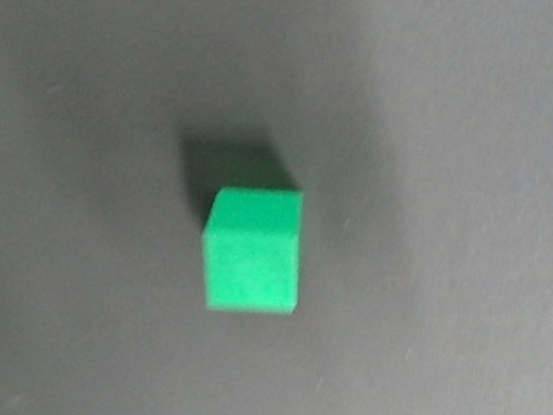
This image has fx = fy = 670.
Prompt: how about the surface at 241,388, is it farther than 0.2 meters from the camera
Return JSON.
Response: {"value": true}

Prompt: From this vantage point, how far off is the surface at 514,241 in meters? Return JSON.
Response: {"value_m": 0.278}

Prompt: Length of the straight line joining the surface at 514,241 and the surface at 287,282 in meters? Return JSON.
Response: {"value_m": 0.100}

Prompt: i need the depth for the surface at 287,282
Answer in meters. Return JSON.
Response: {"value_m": 0.255}

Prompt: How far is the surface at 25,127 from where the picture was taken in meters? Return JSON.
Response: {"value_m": 0.272}

